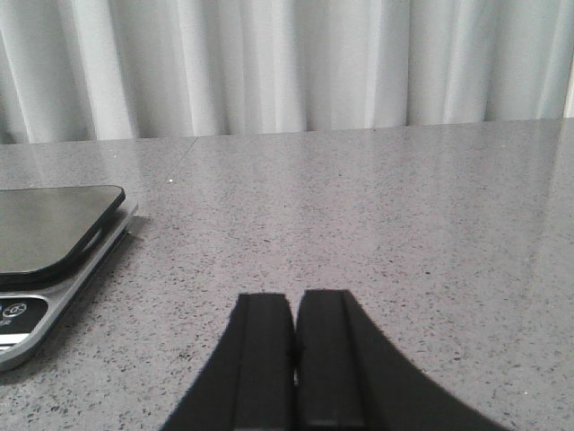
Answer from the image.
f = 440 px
depth at the scale seen at 54,247 = 29.2 cm
larger camera distance the surface at 309,54 or the surface at 171,176 = The surface at 309,54
the surface at 173,71 camera depth = 68.6 cm
the surface at 284,246 z-depth = 35.0 cm
estimated 3D distance, the scale seen at 54,247 to the surface at 171,176 = 23.8 cm
camera range to the surface at 432,109 = 69.6 cm
